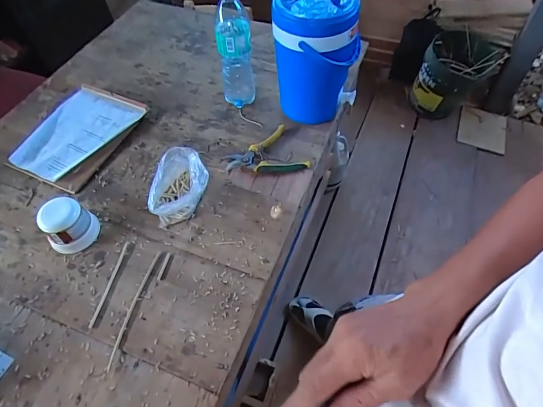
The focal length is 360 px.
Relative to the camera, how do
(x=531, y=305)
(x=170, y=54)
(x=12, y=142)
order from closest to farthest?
(x=531, y=305) < (x=12, y=142) < (x=170, y=54)

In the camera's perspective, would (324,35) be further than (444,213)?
No

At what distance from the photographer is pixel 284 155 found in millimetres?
832

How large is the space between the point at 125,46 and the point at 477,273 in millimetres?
1117

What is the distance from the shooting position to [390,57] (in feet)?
7.446

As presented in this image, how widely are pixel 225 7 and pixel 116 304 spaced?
624 mm

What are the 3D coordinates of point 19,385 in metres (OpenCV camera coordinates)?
(-0.398, 0.288, 0.573)

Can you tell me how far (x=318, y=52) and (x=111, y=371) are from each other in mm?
683

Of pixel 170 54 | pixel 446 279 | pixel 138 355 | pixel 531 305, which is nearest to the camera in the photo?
pixel 531 305

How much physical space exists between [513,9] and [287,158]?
6.505 feet

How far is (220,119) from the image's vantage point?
89.9 cm

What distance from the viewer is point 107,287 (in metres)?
0.662

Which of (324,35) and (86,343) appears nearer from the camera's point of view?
(86,343)

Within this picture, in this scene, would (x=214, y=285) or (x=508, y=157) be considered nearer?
(x=214, y=285)

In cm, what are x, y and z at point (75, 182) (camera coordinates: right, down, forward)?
(-42.6, -4.5, 78.6)

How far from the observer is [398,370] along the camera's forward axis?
0.270 metres

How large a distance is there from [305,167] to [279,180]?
6.5 centimetres

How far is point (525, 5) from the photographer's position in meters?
1.986

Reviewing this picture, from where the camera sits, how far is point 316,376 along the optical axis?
0.908 ft

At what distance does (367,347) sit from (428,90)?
1960 mm

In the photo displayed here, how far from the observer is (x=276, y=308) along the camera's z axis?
1.389 metres

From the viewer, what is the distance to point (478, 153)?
75.40 inches

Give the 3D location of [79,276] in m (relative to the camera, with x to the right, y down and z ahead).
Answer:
(-0.360, 0.137, 0.676)
